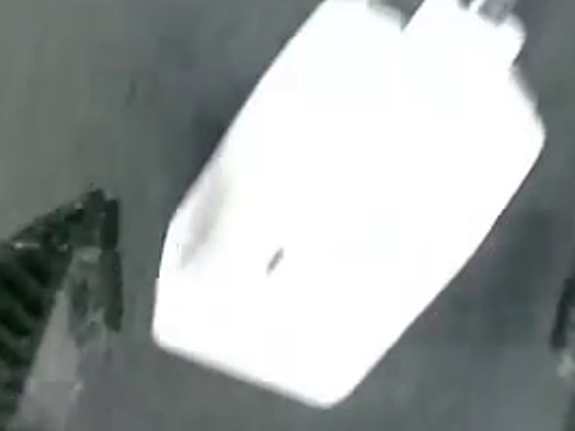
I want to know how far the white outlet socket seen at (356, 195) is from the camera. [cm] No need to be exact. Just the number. 13
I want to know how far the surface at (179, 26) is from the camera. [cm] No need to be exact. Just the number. 13
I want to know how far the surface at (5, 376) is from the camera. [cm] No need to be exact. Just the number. 10
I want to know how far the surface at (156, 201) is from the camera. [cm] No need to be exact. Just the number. 15
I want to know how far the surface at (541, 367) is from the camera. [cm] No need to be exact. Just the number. 17
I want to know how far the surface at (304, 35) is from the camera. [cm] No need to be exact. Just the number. 13
